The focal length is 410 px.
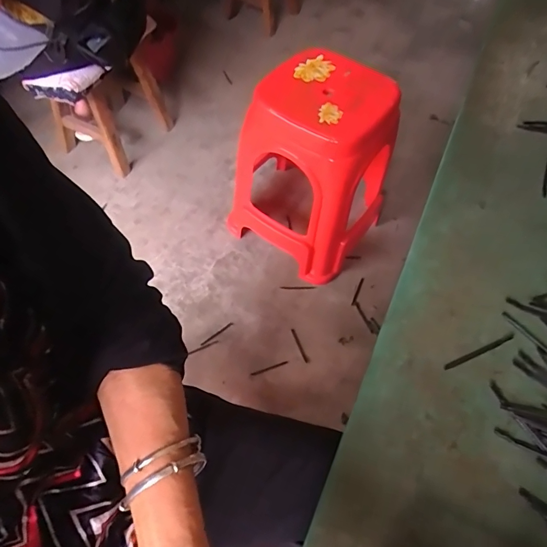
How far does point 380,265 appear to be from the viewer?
1211 millimetres

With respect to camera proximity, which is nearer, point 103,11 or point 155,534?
point 155,534

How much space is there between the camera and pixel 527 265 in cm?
54.1

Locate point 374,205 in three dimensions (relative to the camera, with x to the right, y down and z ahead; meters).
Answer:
(0.281, -0.190, 1.130)

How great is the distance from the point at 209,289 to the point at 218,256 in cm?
12.6

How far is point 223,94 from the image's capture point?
1714 millimetres

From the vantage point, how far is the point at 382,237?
125.3cm

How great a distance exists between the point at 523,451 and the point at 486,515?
0.081m

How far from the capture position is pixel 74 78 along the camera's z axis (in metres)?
1.079

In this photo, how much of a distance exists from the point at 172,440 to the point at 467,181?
57.7 centimetres

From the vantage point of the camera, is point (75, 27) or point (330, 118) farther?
point (75, 27)

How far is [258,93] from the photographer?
3.042 ft

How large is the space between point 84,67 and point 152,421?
1.093m

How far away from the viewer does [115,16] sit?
1051 mm

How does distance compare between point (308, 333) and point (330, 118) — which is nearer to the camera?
point (330, 118)

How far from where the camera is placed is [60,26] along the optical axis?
3.254ft

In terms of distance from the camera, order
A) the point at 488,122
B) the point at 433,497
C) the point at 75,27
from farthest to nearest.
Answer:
the point at 75,27 > the point at 488,122 > the point at 433,497

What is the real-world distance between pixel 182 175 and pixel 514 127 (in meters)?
1.039

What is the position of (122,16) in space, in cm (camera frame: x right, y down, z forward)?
(-40.0, -67.8, 107.5)

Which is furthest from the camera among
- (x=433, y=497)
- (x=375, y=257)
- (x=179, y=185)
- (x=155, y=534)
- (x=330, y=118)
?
(x=179, y=185)

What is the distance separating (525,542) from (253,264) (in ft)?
3.049

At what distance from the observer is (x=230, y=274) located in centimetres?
121.3

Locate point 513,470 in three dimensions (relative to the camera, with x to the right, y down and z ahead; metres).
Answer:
(0.246, 0.202, 0.417)
